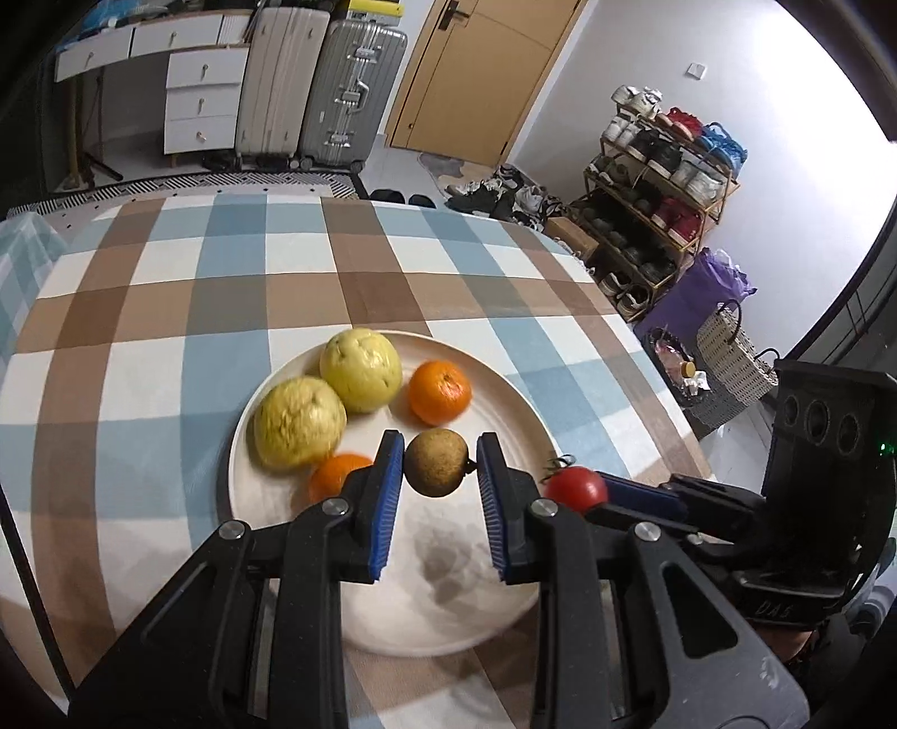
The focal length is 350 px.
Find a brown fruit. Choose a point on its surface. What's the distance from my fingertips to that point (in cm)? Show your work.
Where the fingertips would meet: pixel (439, 441), depth ≈ 13.1 cm
Brown fruit: pixel (437, 461), depth ≈ 12.1 cm
Ahead = object depth - fingertip depth = 12.1 - 13.1 = -1.0 cm
Right of the fingertips ≈ -0.1 cm
Down from the fingertips ≈ 0.5 cm
Straight-line distance = √(ahead² + right² + down²) = √((-1.0)² + (-0.1)² + 0.5²) = 1.1 cm
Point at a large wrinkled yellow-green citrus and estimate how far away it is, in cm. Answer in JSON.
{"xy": [300, 419], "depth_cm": 16.7}
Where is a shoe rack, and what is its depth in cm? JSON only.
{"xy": [711, 213], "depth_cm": 119.1}
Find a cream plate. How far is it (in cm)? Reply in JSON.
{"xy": [437, 598], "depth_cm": 16.4}
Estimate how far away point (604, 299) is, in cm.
51.0
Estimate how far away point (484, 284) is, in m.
0.400
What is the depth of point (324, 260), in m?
0.330
